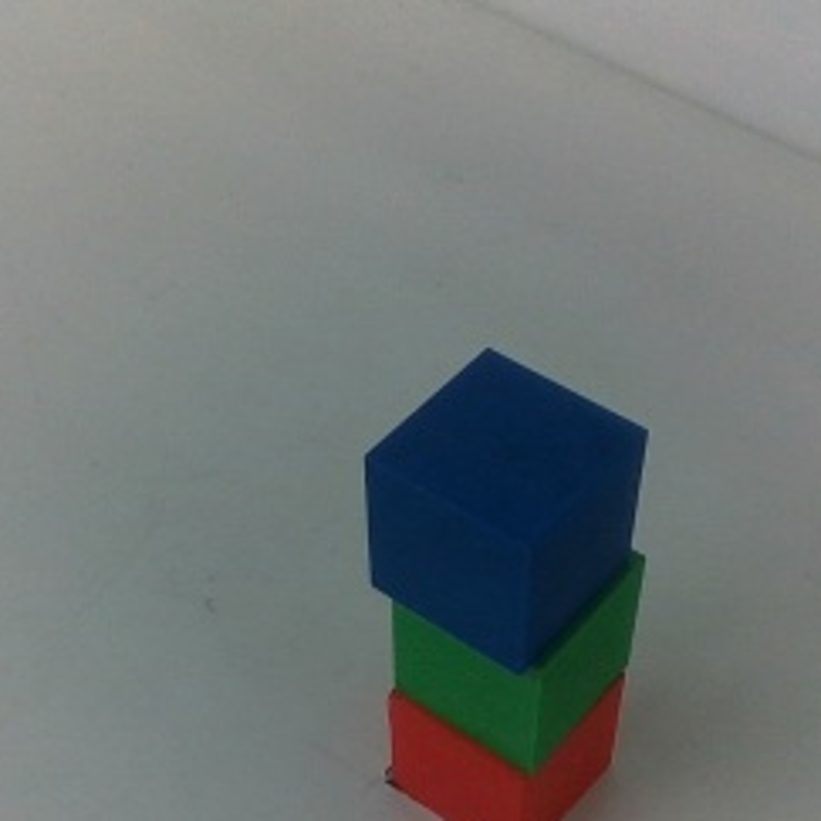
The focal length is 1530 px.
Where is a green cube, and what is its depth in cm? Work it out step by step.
Pixel: (511, 707)
Edge pixels: (416, 699), (631, 650)
Apparent span = √((631 - 416)² + (699 - 650)²) = 221 px
Actual span ≈ 6.1 cm
Depth = focal length · actual span / apparent span = 1530 · 6.1 / 221 = 42.2 cm
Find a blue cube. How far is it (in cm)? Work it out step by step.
Pixel: (505, 467)
Edge pixels: (429, 621), (568, 393)
Apparent span = √((568 - 429)² + (621 - 393)²) = 267 px
Actual span ≈ 6.7 cm
Depth = focal length · actual span / apparent span = 1530 · 6.7 / 267 = 38.4 cm
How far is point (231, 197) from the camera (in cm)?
66.0
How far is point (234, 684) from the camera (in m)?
0.50
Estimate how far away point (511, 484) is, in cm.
35.7
